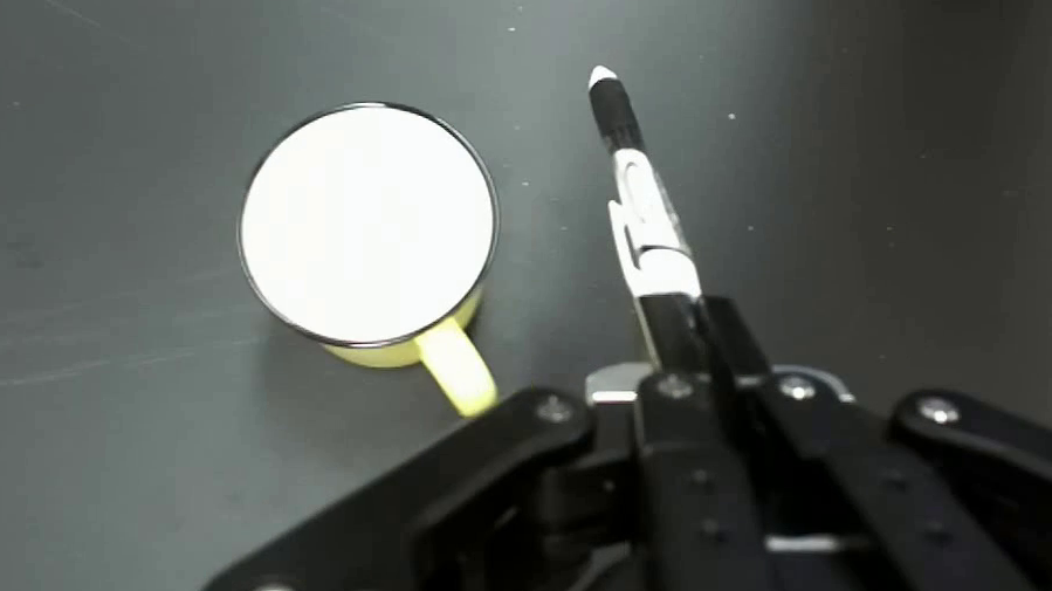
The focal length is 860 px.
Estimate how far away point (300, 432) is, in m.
0.38
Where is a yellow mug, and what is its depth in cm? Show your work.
Pixel: (372, 208)
Edges: (341, 357), (449, 125)
Span in the image = √((449 − 341)² + (357 − 125)²) = 256 px
Real span ≈ 9.5 cm
Depth = focal length × real span ÷ span in the image = 860 × 9.5 ÷ 256 = 31.9 cm
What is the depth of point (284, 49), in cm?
42.3
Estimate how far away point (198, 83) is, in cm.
41.5
